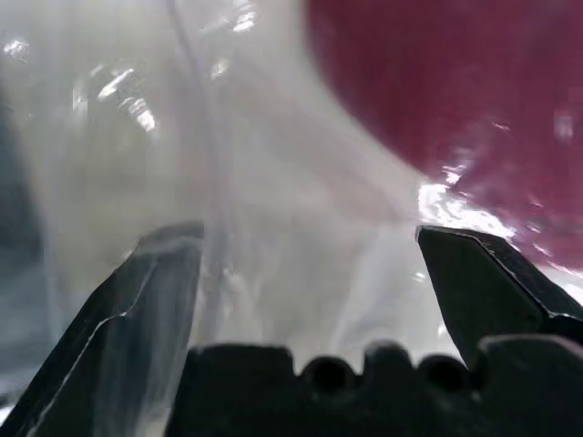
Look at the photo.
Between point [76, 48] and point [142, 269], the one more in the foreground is point [142, 269].
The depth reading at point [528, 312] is 64 mm.
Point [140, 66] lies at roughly 109 mm from the camera.
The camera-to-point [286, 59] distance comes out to 115 mm.
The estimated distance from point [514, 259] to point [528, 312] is 12 mm.
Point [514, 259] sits 73 mm from the camera.
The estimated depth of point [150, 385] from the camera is 68 mm.
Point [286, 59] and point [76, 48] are 63 mm apart.
